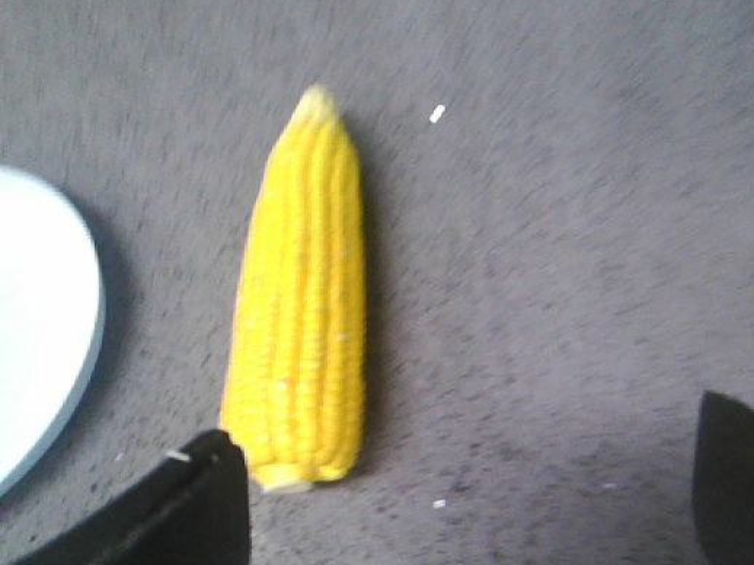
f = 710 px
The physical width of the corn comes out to 47 mm.
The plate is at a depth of 333 mm.
